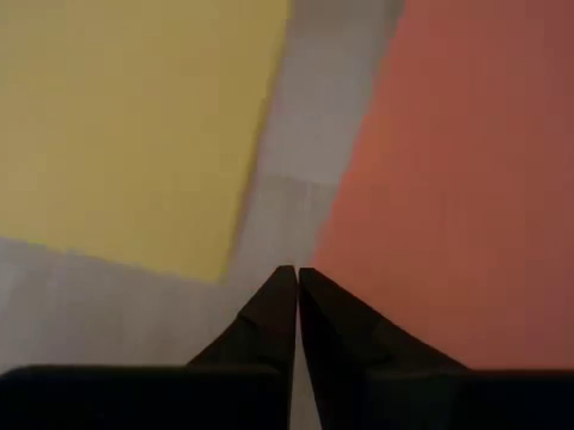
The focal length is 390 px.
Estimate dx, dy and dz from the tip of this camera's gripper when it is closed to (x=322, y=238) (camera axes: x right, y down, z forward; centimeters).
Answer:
(0.9, -1.2, 2.1)

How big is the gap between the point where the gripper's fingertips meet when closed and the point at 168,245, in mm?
50

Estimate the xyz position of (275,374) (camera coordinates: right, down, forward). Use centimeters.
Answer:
(-0.1, 1.4, 3.4)

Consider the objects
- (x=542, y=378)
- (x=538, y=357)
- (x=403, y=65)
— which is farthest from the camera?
(x=403, y=65)

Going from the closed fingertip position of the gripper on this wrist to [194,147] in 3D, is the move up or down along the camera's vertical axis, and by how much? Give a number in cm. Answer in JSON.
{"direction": "up", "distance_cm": 4.5}

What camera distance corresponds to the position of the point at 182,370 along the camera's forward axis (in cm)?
3.4

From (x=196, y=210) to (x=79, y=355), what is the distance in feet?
0.202

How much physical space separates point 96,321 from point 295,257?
0.231ft

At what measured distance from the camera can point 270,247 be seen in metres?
0.131

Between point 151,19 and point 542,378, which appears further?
point 151,19

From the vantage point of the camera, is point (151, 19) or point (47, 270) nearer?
point (47, 270)

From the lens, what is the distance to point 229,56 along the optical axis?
15.4cm

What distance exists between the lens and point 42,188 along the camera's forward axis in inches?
5.49

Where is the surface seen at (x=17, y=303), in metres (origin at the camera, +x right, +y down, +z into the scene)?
(-0.094, 0.031, 0.127)

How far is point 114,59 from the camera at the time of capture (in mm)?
155

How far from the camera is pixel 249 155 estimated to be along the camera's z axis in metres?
0.141

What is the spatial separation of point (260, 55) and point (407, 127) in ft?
0.208

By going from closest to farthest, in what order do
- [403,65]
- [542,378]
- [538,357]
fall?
[542,378], [538,357], [403,65]

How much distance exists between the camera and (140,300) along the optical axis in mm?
127

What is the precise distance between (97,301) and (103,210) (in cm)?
3.2

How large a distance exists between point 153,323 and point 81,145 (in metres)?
0.075

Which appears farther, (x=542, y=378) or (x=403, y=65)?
(x=403, y=65)

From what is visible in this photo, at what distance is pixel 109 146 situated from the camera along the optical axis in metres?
0.144

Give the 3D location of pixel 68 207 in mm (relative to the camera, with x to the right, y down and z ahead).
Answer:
(-81, -3, 137)

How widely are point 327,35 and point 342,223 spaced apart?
78mm

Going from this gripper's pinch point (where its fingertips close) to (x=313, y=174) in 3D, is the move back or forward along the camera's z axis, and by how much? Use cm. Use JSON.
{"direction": "forward", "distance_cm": 2.8}

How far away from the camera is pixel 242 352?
0.195 ft
